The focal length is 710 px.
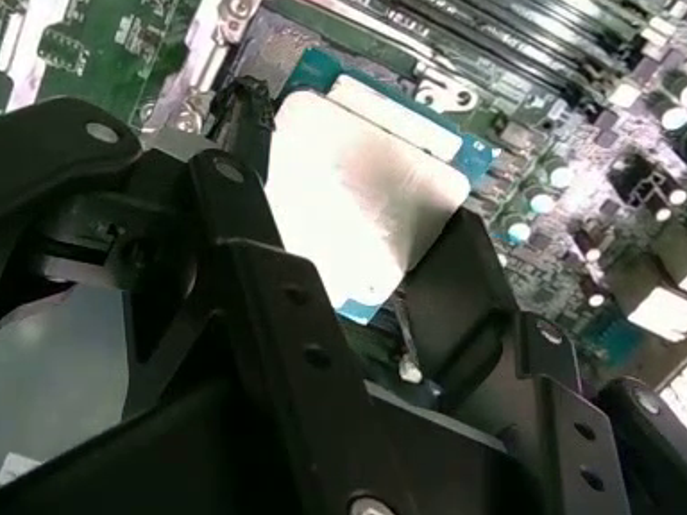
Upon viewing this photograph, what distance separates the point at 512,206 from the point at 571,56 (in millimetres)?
60

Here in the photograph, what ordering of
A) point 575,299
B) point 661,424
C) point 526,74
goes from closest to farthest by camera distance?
1. point 661,424
2. point 526,74
3. point 575,299

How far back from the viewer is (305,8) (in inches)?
8.94

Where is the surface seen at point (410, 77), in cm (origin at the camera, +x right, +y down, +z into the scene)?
(2.3, -6.1, 24.1)

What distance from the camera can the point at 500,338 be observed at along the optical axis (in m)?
0.127

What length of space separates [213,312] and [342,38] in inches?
6.49

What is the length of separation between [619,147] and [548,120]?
0.096ft

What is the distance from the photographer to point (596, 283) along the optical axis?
11.36 inches

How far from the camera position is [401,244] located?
15.8 centimetres

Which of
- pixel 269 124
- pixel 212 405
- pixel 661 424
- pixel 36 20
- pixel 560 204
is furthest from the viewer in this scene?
pixel 560 204

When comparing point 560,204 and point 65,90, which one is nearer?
point 65,90

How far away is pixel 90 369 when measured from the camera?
0.764 feet

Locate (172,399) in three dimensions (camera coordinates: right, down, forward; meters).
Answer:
(-0.019, 0.016, 0.079)

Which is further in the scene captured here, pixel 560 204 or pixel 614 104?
pixel 560 204

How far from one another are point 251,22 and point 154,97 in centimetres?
4.6

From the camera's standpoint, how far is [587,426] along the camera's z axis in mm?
99

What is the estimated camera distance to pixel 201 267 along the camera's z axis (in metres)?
0.097

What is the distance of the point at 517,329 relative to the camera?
12.5 cm

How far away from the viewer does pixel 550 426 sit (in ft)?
0.314

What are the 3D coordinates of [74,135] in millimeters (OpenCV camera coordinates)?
(-40, -18, 102)

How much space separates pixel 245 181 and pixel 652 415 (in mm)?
74

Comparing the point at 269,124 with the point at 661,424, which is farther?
the point at 269,124
